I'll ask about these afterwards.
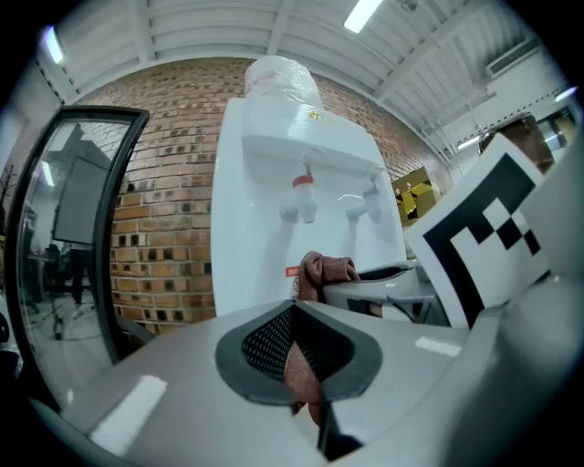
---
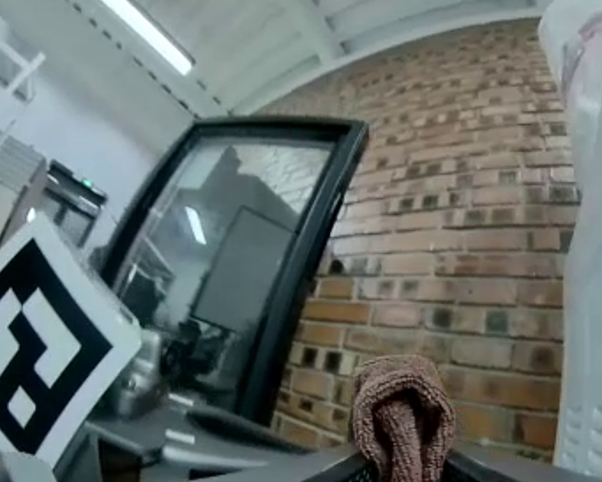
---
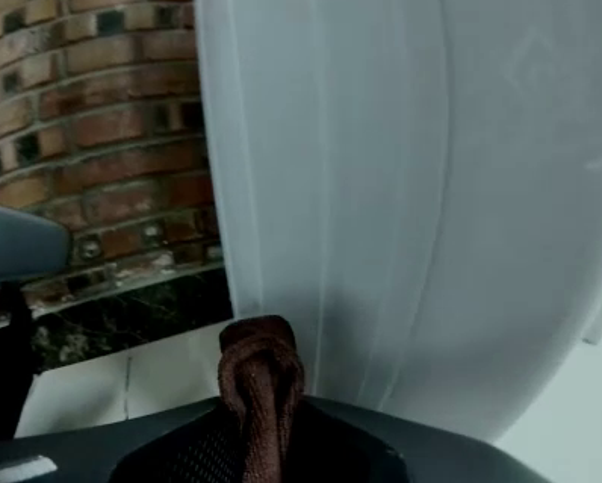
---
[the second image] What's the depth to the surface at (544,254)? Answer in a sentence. Looking through the camera, the surface at (544,254) is about 14.3 inches away.
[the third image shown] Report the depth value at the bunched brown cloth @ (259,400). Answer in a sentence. From where the picture was taken, the bunched brown cloth @ (259,400) is about 2.7 inches away.
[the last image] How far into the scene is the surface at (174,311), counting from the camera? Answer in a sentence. As far as I can tell, the surface at (174,311) is 14.5 inches from the camera.
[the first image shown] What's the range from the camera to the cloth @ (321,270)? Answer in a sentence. The camera sees the cloth @ (321,270) at a depth of 5.8 inches.
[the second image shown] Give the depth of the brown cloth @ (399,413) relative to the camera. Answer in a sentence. The brown cloth @ (399,413) lies at roughly 2.8 inches from the camera.
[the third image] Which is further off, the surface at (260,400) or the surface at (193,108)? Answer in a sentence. Of the surface at (260,400) and the surface at (193,108), the camera is farther from the surface at (193,108).
